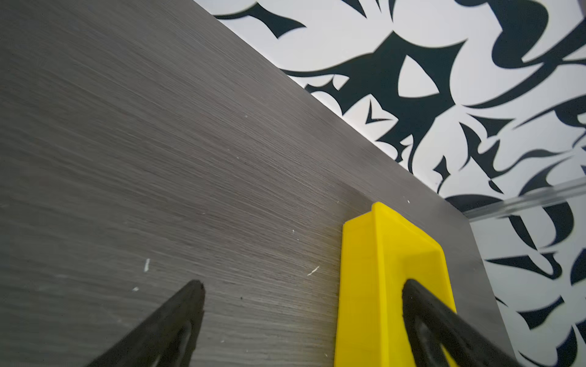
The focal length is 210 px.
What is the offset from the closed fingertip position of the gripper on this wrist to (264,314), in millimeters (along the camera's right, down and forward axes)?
(-35, 88, 129)

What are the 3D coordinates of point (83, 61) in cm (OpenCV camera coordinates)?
(-23.2, -11.8, 22.1)

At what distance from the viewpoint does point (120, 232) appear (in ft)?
0.593

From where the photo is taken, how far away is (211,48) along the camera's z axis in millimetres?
344

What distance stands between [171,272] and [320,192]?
0.772 feet

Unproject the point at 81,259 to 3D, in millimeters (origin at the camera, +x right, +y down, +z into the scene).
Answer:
(-170, 59, 161)

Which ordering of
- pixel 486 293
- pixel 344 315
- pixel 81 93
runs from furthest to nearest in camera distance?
pixel 486 293
pixel 344 315
pixel 81 93

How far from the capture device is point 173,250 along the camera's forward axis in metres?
0.199

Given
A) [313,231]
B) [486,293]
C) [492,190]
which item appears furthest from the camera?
[492,190]

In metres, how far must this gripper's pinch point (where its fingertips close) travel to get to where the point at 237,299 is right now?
0.150

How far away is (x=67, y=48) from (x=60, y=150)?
0.386 feet

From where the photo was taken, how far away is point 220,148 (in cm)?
27.6

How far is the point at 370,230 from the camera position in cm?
28.6

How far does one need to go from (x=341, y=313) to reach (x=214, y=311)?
0.163 metres

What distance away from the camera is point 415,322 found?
8.4 cm

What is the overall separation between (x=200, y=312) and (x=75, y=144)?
0.205 m

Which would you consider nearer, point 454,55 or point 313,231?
point 313,231

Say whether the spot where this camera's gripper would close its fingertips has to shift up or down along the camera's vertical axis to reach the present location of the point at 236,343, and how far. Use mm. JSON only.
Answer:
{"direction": "down", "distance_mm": 98}

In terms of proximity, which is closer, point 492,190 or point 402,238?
point 402,238

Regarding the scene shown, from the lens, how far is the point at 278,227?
0.277 m

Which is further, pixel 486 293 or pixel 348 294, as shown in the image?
pixel 486 293

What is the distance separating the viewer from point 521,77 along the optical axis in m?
0.432

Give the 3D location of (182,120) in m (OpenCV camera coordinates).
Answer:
(-0.146, -0.068, 0.259)

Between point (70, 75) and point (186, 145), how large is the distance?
0.121 meters

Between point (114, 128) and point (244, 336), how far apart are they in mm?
239

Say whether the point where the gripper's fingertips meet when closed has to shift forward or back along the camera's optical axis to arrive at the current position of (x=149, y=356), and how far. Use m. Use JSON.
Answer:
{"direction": "back", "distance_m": 0.032}

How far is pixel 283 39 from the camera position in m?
0.422
